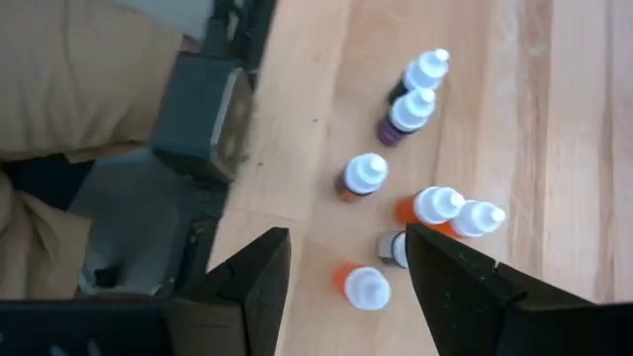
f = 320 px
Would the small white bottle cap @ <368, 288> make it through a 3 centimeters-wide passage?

Yes.

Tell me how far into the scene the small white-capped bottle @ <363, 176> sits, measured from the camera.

Approximately 14.1 centimeters.

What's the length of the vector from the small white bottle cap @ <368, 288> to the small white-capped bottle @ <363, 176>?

About 4.7 centimeters, straight-line.

